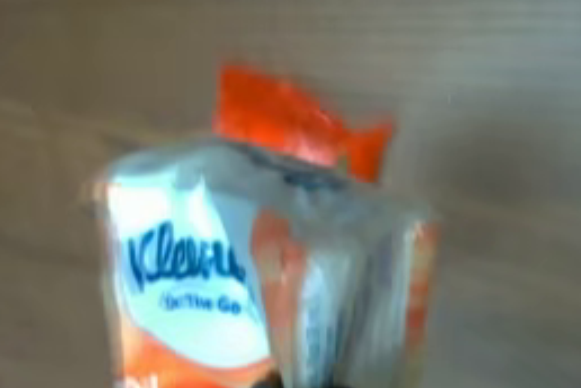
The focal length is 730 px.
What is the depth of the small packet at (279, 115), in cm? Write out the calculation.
True size ≈ 8.5 cm
Endpoints: (218, 97), (386, 148)
Apparent size = √((386 - 218)² + (148 - 97)²) = 176 px
Distance from the camera = focal length · true size / apparent size = 730 · 8.5 / 176 = 35.3 cm
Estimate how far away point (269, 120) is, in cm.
34.3
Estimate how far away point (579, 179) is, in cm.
32.7
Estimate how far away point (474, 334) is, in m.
0.340
